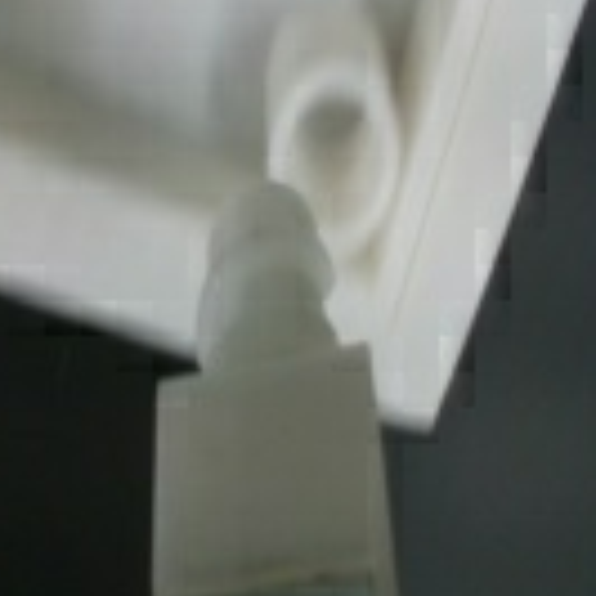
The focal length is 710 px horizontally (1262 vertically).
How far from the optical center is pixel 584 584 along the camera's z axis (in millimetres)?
293

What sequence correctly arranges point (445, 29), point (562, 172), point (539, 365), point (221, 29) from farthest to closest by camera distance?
point (539, 365) > point (562, 172) > point (221, 29) > point (445, 29)

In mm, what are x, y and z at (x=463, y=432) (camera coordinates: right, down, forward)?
(59, 27, 259)

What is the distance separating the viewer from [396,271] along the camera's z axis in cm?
19.8

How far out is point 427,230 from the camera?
193 mm

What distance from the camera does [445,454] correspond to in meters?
0.26

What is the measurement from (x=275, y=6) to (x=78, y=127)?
0.187 ft

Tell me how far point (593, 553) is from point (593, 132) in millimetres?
111

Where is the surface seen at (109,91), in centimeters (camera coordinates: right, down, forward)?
(-5.4, -3.3, 19.9)

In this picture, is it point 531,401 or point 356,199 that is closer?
point 356,199

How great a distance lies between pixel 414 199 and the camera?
7.46 inches

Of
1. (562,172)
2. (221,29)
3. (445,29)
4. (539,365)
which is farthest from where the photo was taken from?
(539,365)

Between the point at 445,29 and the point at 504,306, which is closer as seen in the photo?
the point at 445,29

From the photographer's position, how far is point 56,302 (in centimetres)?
22.8

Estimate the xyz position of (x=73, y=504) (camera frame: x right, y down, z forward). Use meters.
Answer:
(-0.085, 0.044, 0.262)

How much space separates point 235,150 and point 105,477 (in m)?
0.10

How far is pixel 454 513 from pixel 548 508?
0.114 feet

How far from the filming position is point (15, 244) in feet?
0.61

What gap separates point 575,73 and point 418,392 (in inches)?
2.62

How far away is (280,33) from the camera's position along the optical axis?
19.4 centimetres

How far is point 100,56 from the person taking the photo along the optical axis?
19.6cm

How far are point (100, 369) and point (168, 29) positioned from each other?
7.8 centimetres

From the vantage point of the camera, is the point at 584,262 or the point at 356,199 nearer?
the point at 356,199
